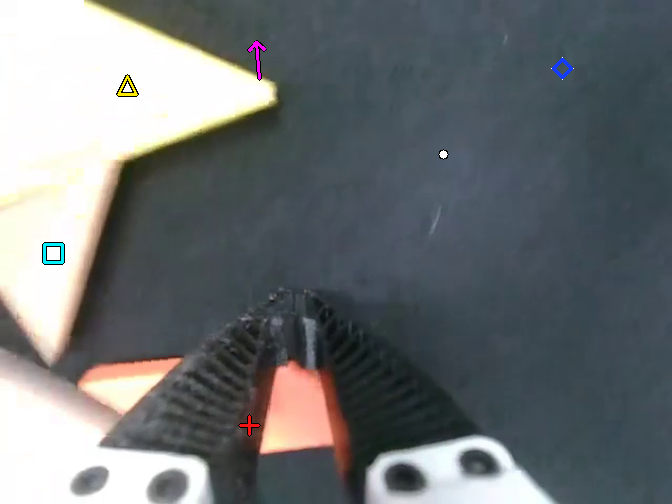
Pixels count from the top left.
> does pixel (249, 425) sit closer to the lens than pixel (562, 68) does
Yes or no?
Yes.
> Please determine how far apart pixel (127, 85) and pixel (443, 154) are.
My estimate is 7 centimeters.
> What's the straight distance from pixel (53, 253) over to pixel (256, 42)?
Best guess: 7 centimeters.
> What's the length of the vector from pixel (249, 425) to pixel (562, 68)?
Straight line: 10 centimeters.
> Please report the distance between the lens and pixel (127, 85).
Roughly 10 centimeters.
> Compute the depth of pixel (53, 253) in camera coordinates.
Estimated at 11 centimeters.
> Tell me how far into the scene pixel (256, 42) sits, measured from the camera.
Roughly 10 centimeters from the viewpoint.
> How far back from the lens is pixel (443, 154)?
Around 11 centimeters.
